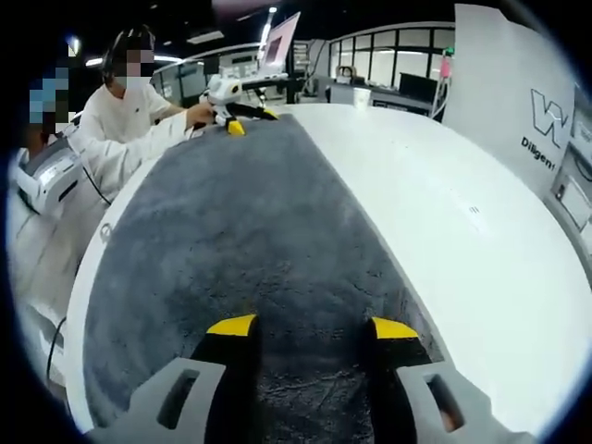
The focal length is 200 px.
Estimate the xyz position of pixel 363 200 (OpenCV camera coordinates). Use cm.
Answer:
(6.3, -3.4, 21.3)

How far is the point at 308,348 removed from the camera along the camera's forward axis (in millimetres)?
106

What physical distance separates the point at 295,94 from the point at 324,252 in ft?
2.540

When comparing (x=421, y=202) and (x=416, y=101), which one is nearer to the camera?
(x=421, y=202)

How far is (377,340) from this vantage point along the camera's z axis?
0.261 feet

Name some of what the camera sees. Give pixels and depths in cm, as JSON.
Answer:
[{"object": "towel", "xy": [240, 213], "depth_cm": 19.3}]

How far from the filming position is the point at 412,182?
0.250 m

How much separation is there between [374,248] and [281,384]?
0.422ft

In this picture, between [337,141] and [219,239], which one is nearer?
[219,239]

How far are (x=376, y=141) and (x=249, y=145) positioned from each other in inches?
10.17

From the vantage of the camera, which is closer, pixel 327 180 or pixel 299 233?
pixel 299 233

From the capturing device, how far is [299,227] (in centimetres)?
18.0

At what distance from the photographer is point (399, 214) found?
19.9 cm

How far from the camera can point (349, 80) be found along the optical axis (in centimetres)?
231.1

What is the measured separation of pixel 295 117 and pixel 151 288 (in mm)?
529

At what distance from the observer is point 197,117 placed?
1.321ft

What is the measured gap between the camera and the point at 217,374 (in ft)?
0.175

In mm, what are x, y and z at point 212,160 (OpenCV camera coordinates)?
(-159, -118, 288)
